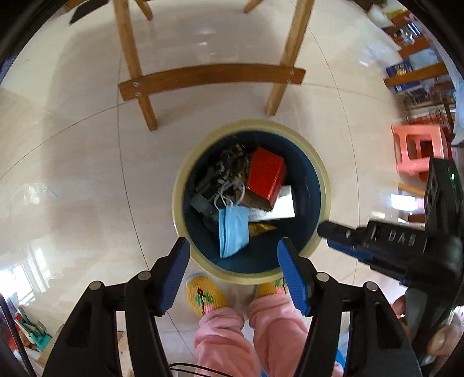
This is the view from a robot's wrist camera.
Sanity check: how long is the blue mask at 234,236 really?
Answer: 3.3 inches.
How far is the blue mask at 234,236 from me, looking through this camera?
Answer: I'd estimate 11.5 inches.
